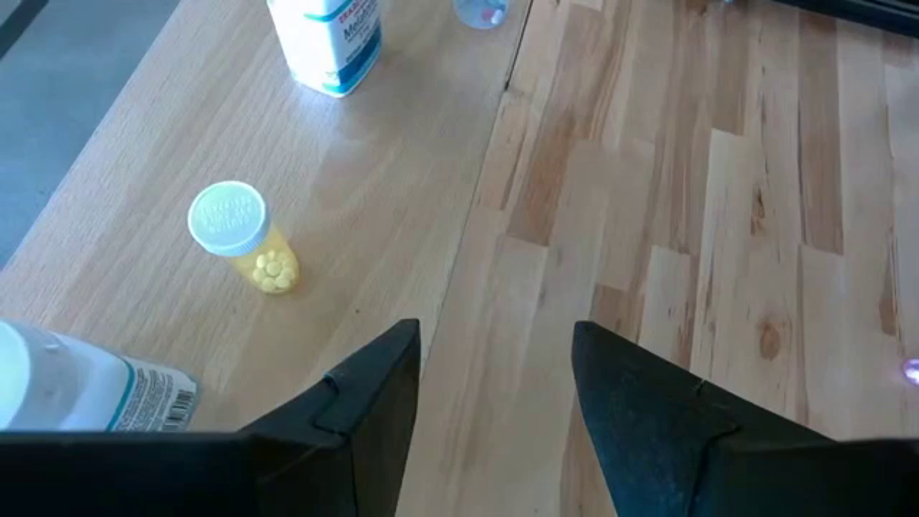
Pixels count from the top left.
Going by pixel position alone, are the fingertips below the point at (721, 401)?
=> No
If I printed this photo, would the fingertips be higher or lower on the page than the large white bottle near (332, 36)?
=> Lower
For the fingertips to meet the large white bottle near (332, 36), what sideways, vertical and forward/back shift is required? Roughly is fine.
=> Left 71 millimetres; up 81 millimetres; forward 140 millimetres
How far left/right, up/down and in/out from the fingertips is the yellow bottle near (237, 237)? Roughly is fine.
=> Left 88 millimetres; up 9 millimetres; forward 57 millimetres
